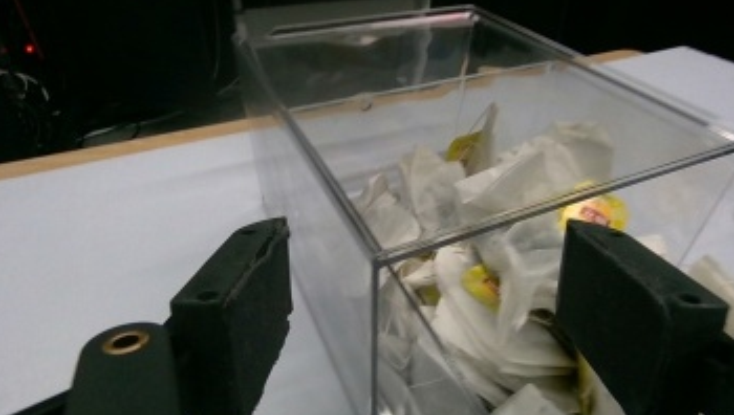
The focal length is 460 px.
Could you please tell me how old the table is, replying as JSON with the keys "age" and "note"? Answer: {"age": null, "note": "I'm sorry, but the table's age can't be told from the photo."}
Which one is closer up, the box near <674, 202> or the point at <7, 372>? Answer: box near <674, 202>
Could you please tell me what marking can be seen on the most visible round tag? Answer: It has red printing in the middle, surrounded by yellow.
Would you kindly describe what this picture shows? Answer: Two black gripper fingers reach towards a clear, open-topped box on a white surface, holding many pale paper packets that look like tea bags with yellow tags.
